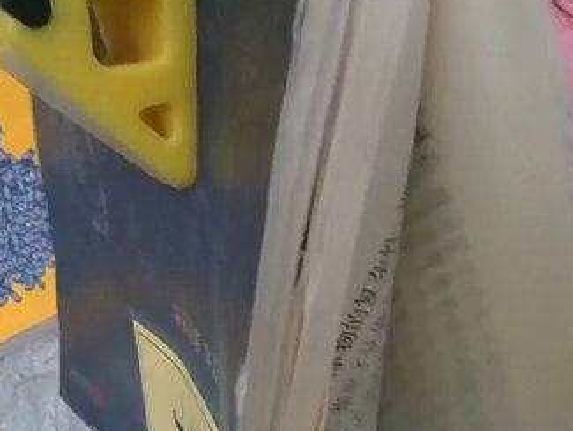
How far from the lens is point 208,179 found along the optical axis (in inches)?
3.80

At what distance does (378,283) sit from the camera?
8.3 centimetres

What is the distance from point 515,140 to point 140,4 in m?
0.052

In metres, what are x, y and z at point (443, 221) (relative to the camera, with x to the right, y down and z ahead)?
(0.019, 0.001, 0.085)

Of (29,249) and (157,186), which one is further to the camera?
(29,249)

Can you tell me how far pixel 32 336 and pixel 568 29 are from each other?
10.58 inches

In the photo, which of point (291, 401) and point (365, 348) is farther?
point (365, 348)

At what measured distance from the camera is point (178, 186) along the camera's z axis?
0.337 feet

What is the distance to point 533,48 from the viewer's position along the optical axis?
71 mm

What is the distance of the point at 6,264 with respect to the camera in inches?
11.50

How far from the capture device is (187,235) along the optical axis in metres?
0.105

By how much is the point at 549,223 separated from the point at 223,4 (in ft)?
0.150

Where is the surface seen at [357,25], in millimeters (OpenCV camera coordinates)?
(6, -15, 57)

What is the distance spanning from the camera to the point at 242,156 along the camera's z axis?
84 millimetres

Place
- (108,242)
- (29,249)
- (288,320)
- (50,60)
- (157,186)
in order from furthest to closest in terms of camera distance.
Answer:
(29,249)
(108,242)
(157,186)
(50,60)
(288,320)

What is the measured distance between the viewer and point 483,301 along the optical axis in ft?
0.294

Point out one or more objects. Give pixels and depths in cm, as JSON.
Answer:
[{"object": "blue cover", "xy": [171, 264], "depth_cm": 11.3}]

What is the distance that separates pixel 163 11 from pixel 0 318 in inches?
8.94
